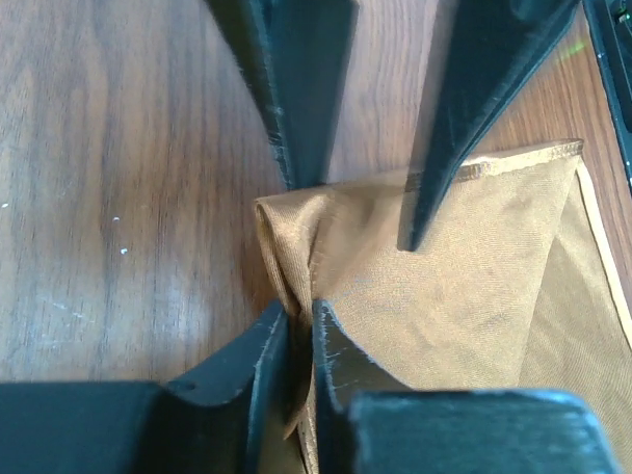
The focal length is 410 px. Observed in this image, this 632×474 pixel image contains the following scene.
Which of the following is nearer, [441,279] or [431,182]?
[431,182]

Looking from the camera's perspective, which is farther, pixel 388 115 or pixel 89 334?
pixel 388 115

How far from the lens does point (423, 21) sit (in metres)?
0.247

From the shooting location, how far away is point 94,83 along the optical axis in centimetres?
15.3

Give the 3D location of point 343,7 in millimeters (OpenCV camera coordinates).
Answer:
(8, -64, 113)

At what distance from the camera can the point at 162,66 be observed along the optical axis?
0.547 ft

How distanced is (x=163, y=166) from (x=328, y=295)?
0.081 metres

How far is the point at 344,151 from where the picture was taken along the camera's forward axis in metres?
0.193

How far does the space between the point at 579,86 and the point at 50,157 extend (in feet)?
1.154

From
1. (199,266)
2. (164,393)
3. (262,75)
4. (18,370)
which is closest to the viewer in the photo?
(164,393)

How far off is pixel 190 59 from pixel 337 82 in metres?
0.082

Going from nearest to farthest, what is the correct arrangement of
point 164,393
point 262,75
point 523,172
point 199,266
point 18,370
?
1. point 164,393
2. point 262,75
3. point 18,370
4. point 199,266
5. point 523,172

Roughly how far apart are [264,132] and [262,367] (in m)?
0.119

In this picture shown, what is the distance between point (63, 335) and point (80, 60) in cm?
10.1

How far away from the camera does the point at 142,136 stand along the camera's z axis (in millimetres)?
155

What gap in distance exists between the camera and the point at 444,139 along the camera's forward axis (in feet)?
0.287

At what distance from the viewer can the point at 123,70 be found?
0.522 feet

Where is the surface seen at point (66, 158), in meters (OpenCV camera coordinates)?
(-0.087, -0.027, 0.142)

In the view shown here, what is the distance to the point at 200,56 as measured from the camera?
17.5 centimetres

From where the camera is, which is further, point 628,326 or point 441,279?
point 628,326

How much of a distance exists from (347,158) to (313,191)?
6.8 centimetres

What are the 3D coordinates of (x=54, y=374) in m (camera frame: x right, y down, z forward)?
(-0.080, 0.042, 0.124)

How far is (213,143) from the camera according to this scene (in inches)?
6.55
